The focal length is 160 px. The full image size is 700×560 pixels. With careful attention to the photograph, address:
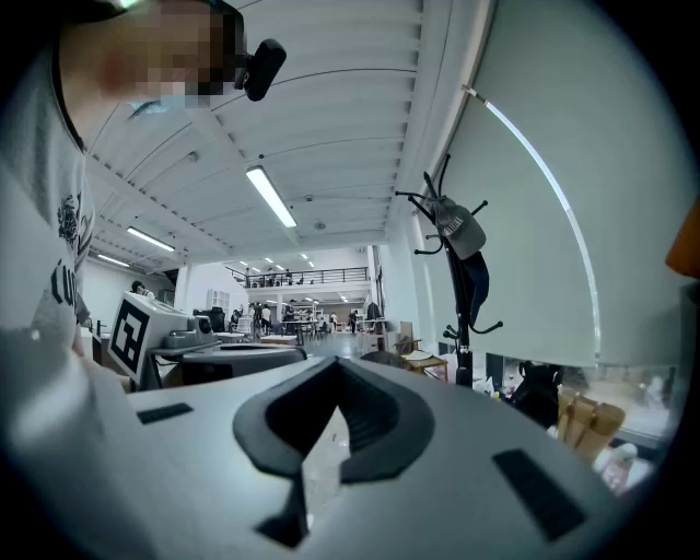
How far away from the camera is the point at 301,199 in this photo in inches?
95.00

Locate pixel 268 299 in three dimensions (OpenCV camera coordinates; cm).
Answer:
(-205.2, 56.0, 428.9)

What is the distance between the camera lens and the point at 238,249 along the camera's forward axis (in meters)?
3.647

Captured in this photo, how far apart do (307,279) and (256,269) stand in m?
1.556

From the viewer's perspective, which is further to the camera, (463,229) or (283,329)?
(283,329)

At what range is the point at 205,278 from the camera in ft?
12.614

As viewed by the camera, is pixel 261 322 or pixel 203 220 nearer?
pixel 203 220

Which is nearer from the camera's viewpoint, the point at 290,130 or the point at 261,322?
the point at 290,130

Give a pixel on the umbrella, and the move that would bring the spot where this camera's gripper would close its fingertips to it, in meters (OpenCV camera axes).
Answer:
(473, 288), offset (0.456, -0.020, 0.381)

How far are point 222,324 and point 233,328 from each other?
12.70 inches

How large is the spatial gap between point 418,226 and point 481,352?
1.842m

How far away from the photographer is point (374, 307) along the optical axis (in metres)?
3.745

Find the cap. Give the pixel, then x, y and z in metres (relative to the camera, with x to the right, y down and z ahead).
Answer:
(459, 233), at (0.379, -0.147, 0.464)

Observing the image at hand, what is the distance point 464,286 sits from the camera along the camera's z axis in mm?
517

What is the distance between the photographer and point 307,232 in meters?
3.407

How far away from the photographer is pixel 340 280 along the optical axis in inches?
159.21

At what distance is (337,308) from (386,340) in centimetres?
146.4

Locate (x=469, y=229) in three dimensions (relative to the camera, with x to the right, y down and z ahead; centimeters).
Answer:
(40.6, -16.0, 44.6)

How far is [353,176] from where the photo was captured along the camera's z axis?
204.8cm
